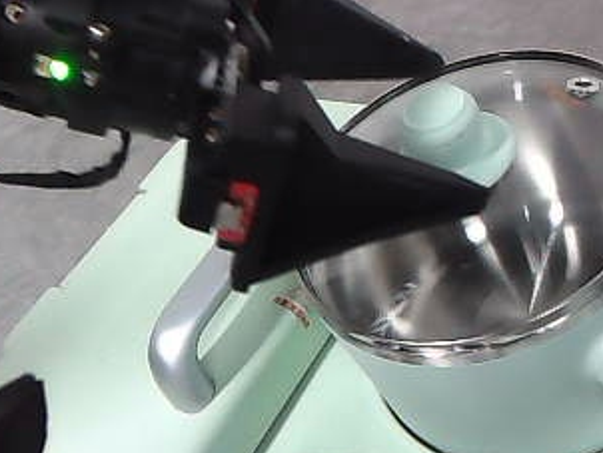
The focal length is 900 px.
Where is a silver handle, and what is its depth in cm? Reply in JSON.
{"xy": [176, 364], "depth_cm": 39.6}
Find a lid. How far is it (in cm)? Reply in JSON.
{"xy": [508, 114], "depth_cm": 37.4}
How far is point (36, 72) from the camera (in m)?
0.268
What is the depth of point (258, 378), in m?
0.416
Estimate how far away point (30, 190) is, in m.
0.772
